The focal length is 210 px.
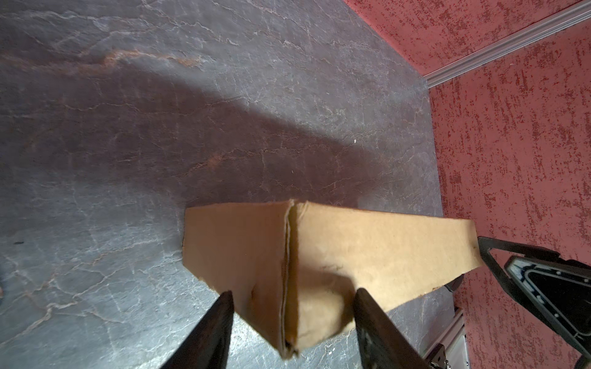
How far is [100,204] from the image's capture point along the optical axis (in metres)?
0.163

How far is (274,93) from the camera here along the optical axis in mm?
286

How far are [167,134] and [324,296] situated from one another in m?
0.196

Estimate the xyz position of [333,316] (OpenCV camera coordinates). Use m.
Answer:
(0.016, 0.050, 0.083)

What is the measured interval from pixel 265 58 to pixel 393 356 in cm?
31.2

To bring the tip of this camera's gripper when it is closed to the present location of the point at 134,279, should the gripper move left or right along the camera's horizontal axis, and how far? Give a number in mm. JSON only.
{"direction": "left", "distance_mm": 131}

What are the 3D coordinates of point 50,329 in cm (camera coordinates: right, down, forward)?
(-16.4, 9.3, 14.0)

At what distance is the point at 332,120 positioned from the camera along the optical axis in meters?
0.362

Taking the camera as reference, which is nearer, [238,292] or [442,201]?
[238,292]

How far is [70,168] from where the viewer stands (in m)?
0.155

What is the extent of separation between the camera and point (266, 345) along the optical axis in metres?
0.236

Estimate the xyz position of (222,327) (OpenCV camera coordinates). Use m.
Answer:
(-0.027, 0.052, 0.080)

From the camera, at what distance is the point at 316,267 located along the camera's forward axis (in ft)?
0.267

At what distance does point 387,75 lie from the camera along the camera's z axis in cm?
52.1

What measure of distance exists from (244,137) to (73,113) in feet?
0.471

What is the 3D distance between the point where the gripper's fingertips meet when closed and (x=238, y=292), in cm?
2.7

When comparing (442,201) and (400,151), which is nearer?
(400,151)

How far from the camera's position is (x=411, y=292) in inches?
5.15

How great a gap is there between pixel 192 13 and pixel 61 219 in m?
0.221

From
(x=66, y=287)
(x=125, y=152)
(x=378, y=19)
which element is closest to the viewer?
(x=66, y=287)

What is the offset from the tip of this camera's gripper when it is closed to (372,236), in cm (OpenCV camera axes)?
(4.2, -2.4, 1.4)

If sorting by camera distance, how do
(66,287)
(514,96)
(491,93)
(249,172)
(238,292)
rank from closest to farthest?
1. (238,292)
2. (66,287)
3. (249,172)
4. (514,96)
5. (491,93)

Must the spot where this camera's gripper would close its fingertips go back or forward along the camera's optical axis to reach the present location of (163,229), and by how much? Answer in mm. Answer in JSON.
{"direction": "forward", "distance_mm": 92}

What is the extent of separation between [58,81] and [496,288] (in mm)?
962

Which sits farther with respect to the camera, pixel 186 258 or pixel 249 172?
pixel 249 172

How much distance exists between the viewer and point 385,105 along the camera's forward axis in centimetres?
49.7

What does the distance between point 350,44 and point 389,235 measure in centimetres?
43.2
